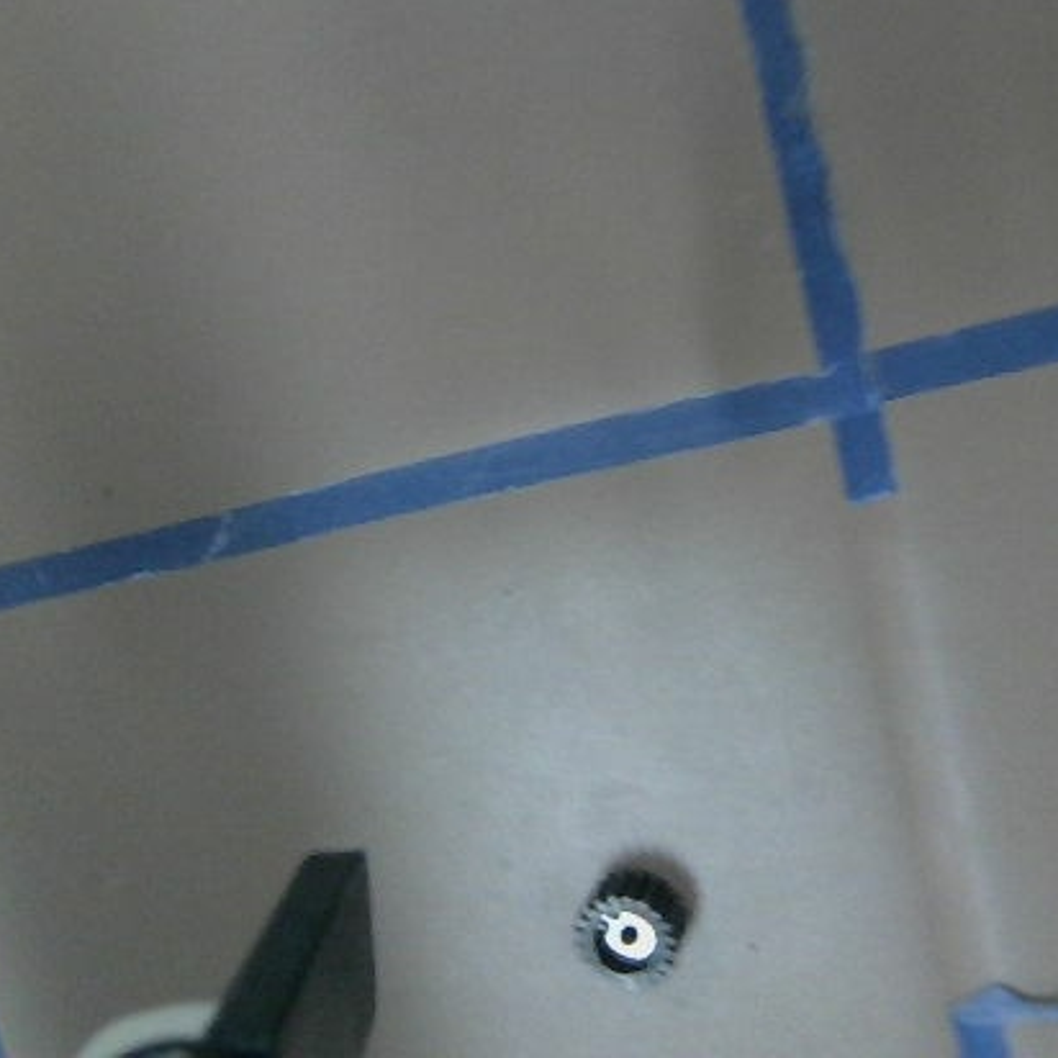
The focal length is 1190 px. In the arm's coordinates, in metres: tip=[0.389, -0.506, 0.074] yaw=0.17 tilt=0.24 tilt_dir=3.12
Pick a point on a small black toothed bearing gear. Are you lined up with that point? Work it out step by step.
Small black toothed bearing gear: at (635, 918)
Where the gripper would land: (790, 705)
Offset right in the image ≈ -0.032 m
Offset up in the image ≈ -0.046 m
Image right, in the arm's axes = (cos(yaw), sin(yaw)) = (cos(0.17), sin(0.17)) = (0.986, 0.169)
Image up, in the arm's axes = (-sin(yaw), cos(yaw)) = (-0.169, 0.986)
Move = offset right × image right + offset up × image up = -0.032 × (0.986, 0.169) + (-0.046) × (-0.169, 0.986) = (-0.024, -0.051) m
Target = tip + move = (0.389, -0.506) + (-0.024, -0.051) = (0.365, -0.557) m
Distance to move = √((-0.024)² + (-0.051)²) = 0.056 m
Lined up (within 0.02 m)? 0.056 ≥ 0.02, so no
